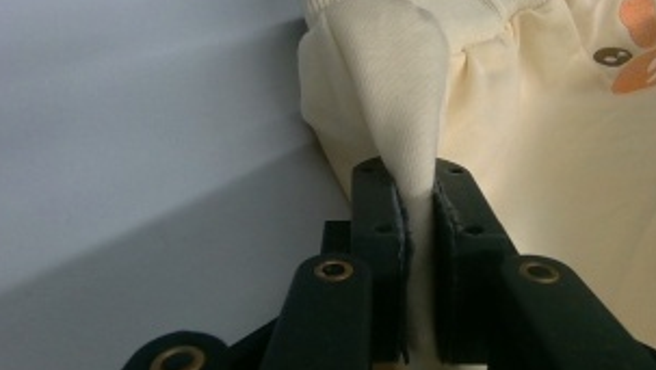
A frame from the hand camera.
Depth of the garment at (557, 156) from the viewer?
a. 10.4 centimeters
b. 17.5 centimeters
b.
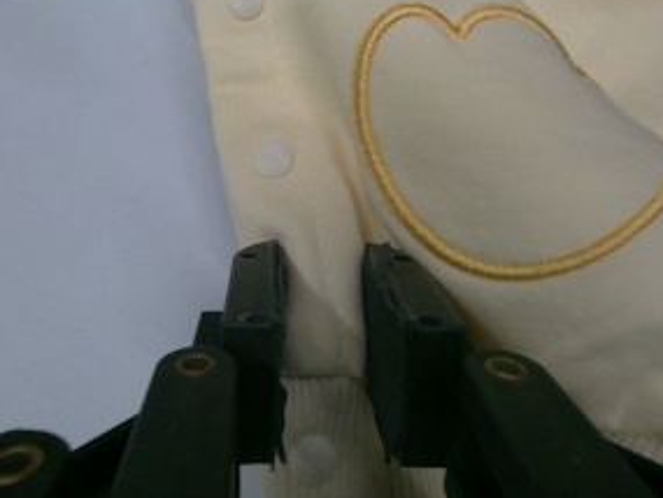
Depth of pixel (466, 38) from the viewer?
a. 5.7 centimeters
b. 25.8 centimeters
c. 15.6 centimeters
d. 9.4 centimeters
d.
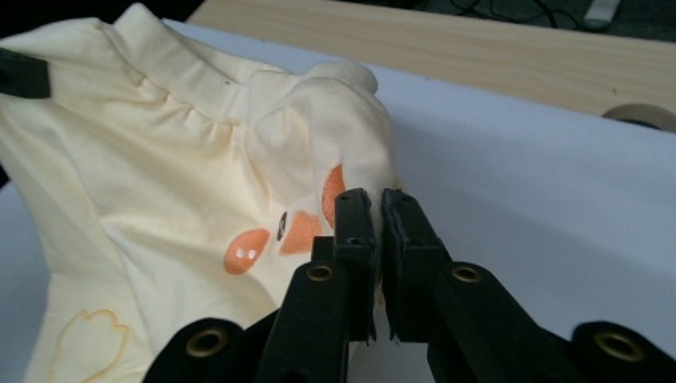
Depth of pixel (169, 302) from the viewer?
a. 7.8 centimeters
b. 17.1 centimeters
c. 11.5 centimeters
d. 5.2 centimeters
b.
